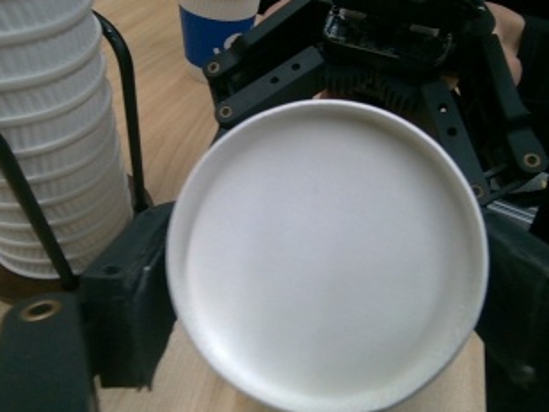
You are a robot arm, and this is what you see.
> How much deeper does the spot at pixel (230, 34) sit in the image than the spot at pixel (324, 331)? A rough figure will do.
~270 millimetres
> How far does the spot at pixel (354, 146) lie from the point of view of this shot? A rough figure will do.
~75 millimetres
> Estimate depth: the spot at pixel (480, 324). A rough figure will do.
~84 millimetres
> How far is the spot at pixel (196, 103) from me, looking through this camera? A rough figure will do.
~359 millimetres
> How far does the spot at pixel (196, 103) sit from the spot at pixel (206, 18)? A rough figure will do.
~74 millimetres
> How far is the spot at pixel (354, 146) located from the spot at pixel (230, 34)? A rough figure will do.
~310 millimetres
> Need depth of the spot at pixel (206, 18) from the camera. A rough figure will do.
~333 millimetres
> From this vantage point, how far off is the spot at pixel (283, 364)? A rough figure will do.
~75 millimetres
